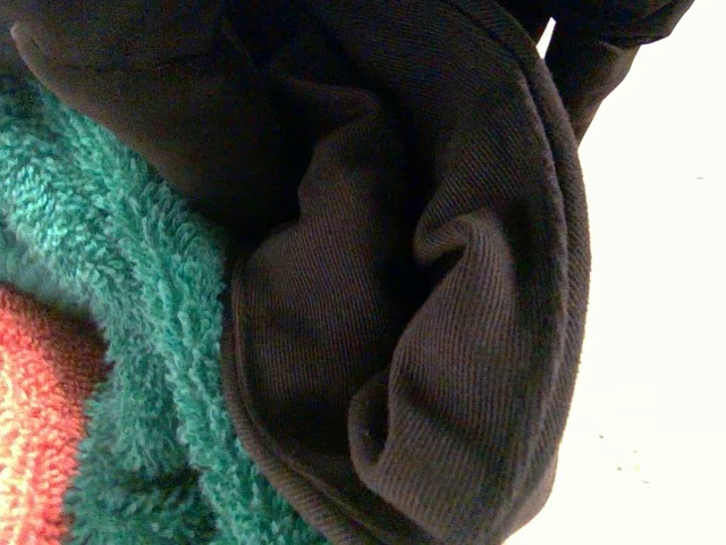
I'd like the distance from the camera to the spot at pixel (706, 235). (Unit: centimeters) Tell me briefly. The distance between the lens and the spot at pixel (706, 235) is 56.2 cm.
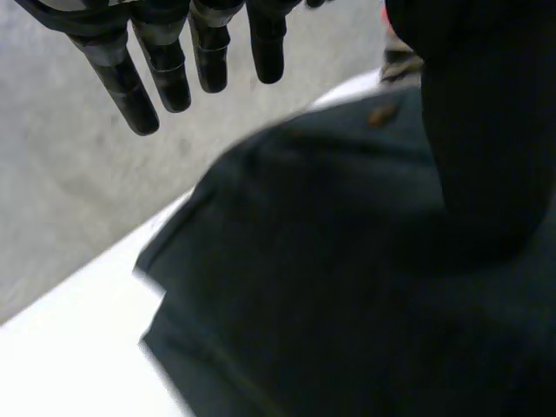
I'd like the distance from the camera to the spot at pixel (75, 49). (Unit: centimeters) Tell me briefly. The distance between the lens and the spot at pixel (75, 49) is 51.4 cm.
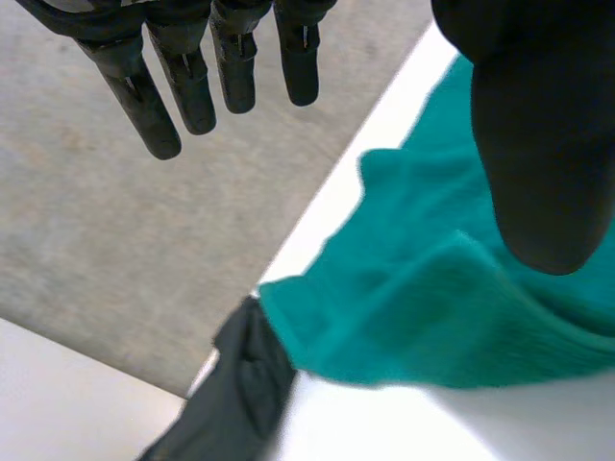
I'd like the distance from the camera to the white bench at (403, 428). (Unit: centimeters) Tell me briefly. The distance between the lens and the white bench at (403, 428) is 25.6 cm.
